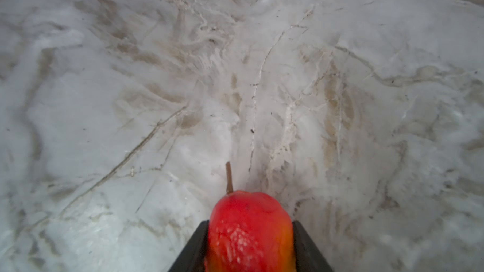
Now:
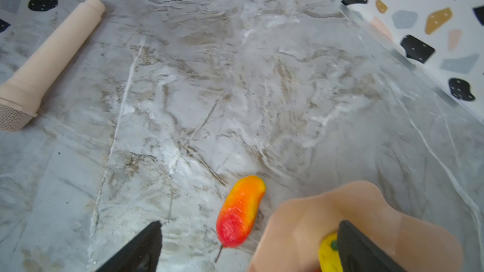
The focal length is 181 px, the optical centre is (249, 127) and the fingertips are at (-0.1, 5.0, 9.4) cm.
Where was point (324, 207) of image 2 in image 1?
out of view
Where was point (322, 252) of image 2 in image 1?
out of view
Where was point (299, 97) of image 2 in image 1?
[360, 172]
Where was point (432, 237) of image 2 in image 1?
out of view
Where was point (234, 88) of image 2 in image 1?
[211, 103]
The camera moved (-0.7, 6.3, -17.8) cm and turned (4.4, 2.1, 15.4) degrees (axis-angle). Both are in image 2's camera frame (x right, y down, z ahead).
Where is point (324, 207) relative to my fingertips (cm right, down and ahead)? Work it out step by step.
Same point in image 1: out of view, so can't triangulate
Depth ≈ 20.9 cm
Right of the camera ≈ 8.7 cm
Down from the camera ≈ 8.7 cm
From the fingertips = (right, down, depth) − fingertips = (8.7, 8.7, 20.9) − (-0.1, 5.0, 9.4) = (8.8, 3.7, 11.5) cm
Is that point where the fingertips would close? no
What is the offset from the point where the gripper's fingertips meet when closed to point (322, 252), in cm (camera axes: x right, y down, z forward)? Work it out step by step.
Same point in image 1: out of view, so can't triangulate
Depth ≈ 20.6 cm
Right of the camera ≈ 8.4 cm
Down from the camera ≈ 13.4 cm
From the fingertips = (right, down, depth) − fingertips = (8.4, 13.4, 20.6) − (-0.1, 5.0, 9.4) = (8.5, 8.4, 11.2) cm
Is that point where the fingertips would close? no
